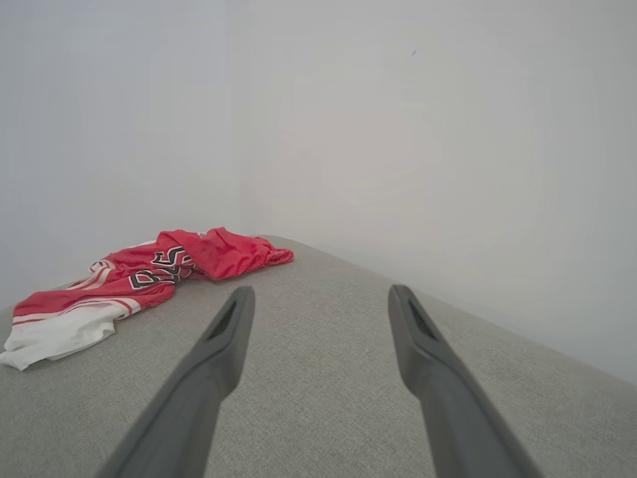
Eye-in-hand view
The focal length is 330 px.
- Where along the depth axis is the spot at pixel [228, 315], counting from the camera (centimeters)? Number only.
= 9.4
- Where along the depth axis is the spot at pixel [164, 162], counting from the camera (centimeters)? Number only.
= 92.6
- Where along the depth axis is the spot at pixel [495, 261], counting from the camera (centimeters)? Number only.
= 54.7
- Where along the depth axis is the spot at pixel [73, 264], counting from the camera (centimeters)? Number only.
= 82.7
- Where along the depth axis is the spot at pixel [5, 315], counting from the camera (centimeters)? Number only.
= 42.1
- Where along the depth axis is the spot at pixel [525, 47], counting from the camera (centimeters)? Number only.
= 47.1
